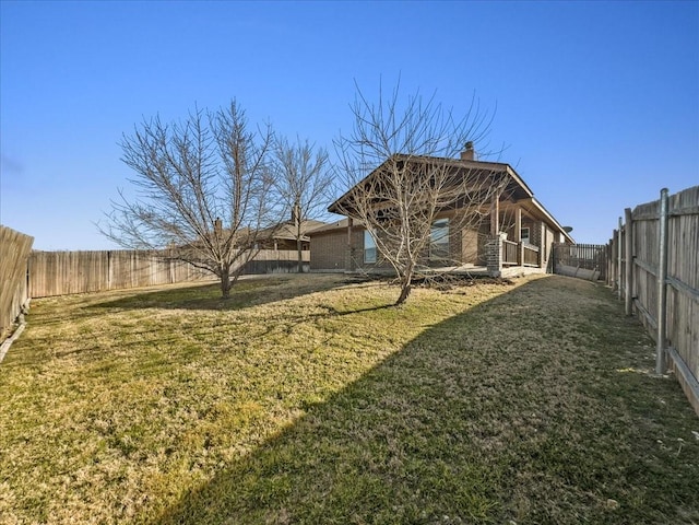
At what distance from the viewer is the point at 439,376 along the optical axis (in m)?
4.03

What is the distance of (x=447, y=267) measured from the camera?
11.1m

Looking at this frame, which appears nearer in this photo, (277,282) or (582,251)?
(277,282)

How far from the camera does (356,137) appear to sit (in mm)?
6898

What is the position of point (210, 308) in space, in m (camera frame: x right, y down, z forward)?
(-3.53, 1.18, 8.04)

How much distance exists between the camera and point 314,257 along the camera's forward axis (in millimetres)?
21656

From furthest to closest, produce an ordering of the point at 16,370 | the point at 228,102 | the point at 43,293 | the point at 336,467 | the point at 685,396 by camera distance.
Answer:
the point at 43,293 > the point at 228,102 > the point at 16,370 > the point at 685,396 > the point at 336,467

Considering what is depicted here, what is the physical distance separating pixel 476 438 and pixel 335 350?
99.1 inches

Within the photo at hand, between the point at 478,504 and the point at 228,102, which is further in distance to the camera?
the point at 228,102

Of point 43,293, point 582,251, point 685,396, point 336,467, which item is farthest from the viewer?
point 582,251

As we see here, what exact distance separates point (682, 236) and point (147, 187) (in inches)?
401

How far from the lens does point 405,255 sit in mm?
7430

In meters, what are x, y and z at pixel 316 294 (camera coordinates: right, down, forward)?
(-0.93, 0.90, 8.88)

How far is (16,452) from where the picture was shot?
2783 millimetres

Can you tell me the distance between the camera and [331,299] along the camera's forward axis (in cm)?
819

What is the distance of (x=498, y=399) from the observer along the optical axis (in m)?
3.45

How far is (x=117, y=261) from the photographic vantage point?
14.3m

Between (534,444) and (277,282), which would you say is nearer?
(534,444)

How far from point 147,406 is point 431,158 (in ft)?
21.2

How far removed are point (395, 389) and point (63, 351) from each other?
5.52 meters

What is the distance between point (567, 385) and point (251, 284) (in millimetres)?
10714

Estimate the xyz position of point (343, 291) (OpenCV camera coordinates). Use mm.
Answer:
(-174, 836, 9156)

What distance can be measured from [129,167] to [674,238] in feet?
34.9
